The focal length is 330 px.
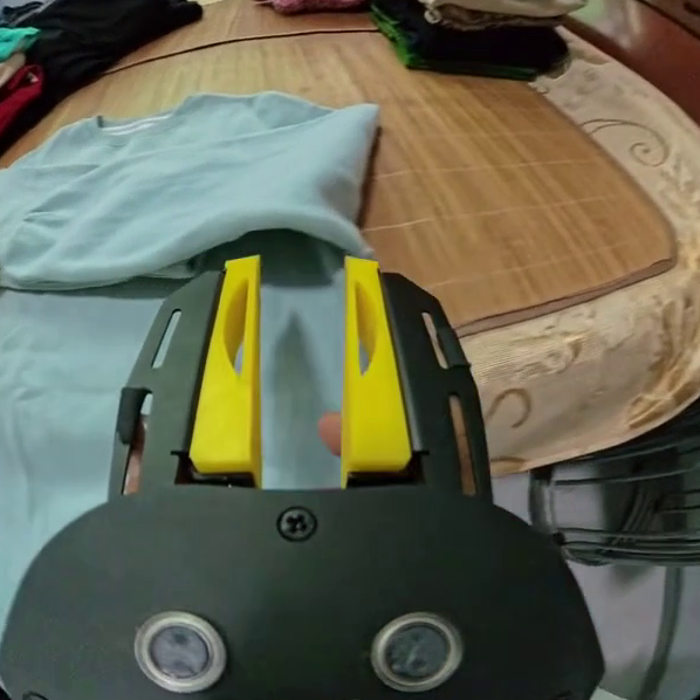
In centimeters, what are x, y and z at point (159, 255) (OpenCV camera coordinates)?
(-18.6, -8.6, 27.3)

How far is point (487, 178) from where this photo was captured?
1.198 ft

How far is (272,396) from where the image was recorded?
0.807 feet

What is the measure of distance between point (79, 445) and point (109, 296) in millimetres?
150

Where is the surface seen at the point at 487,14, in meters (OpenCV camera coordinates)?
(0.297, -0.599, 0.373)

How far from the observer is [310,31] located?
562 mm

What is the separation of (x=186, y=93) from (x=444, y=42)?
522 millimetres

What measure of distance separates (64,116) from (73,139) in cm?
21.8

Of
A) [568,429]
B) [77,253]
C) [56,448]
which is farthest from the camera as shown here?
[568,429]

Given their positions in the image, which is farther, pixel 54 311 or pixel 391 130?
pixel 391 130

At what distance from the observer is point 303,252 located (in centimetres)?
29.4

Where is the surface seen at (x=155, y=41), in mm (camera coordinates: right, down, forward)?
(-575, -905, 564)

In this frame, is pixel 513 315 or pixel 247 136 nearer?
pixel 513 315

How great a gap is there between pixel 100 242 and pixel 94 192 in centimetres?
11.7

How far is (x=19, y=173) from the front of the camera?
329 millimetres

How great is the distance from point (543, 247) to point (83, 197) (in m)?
0.600

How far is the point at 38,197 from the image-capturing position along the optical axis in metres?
0.319

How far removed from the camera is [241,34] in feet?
1.814

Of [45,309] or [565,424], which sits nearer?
[45,309]

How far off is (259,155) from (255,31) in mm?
638

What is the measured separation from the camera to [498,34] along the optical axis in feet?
1.364

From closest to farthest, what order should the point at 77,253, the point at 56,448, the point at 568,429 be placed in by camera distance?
1. the point at 56,448
2. the point at 77,253
3. the point at 568,429

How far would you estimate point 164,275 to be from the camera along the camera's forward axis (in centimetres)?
27.4
